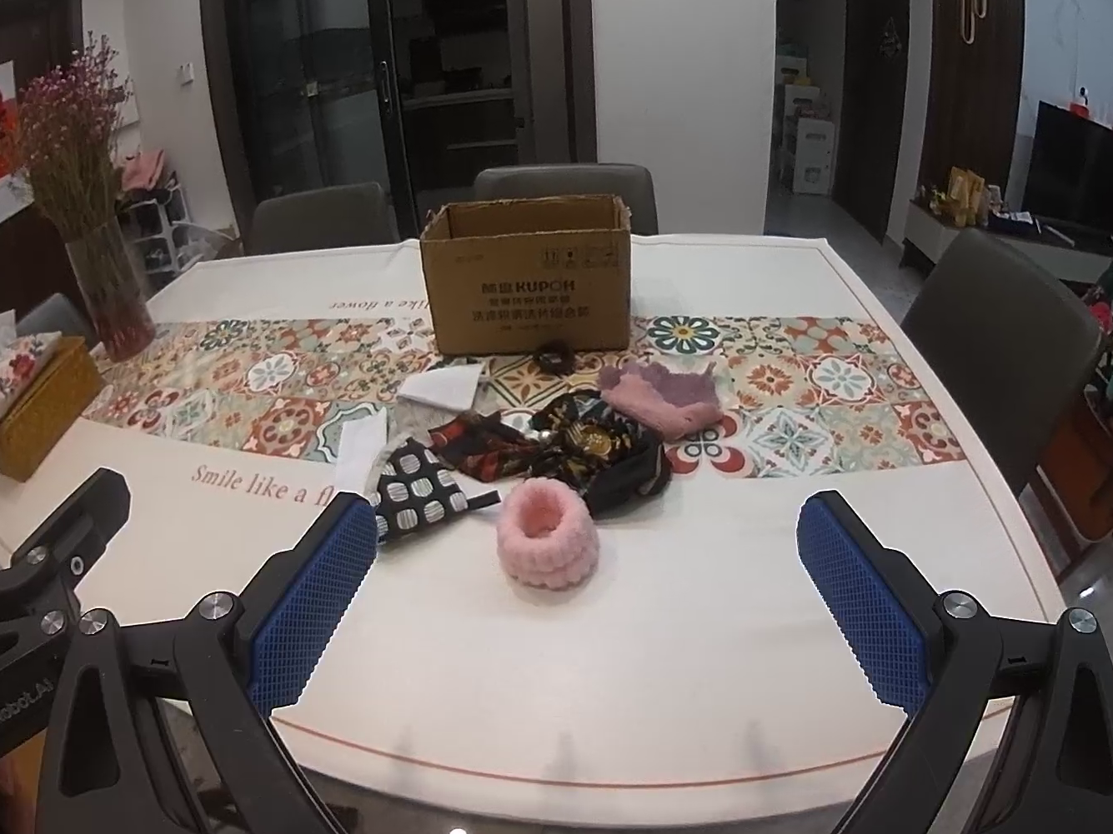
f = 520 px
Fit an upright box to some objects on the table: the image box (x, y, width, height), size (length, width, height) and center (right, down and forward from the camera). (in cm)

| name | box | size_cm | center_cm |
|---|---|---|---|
| pink fluffy scrunchie | [497, 478, 102, 112] | [7.0, 6.8, 5.2] | [-0.5, 9.5, 38.3] |

